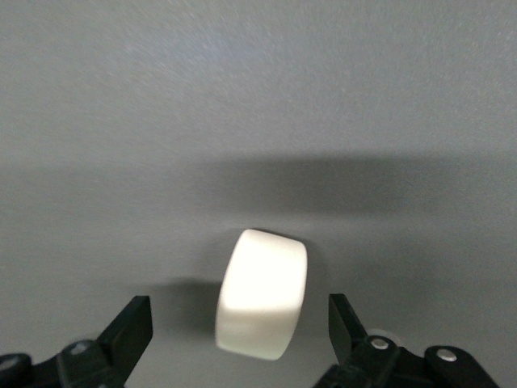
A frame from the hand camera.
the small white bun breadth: 0.038 m
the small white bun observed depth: 0.144 m
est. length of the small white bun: 0.059 m
